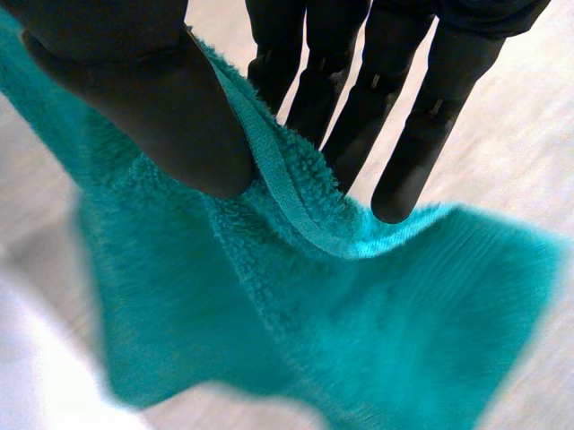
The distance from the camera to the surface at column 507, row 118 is sixty-one centimetres.
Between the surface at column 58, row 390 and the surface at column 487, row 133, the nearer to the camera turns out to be the surface at column 58, row 390.
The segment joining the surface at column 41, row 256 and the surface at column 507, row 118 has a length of eighty-seven centimetres.
